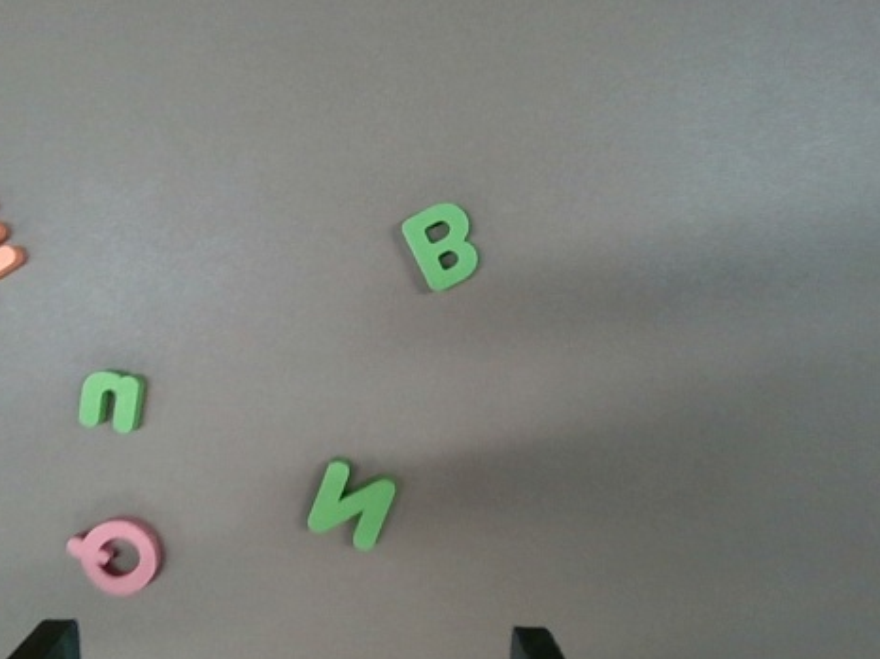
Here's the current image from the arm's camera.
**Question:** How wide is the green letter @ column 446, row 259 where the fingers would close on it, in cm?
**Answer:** Best guess: 2.3 cm.

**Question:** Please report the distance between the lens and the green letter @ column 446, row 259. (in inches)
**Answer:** Somewhere near 11.6 in.

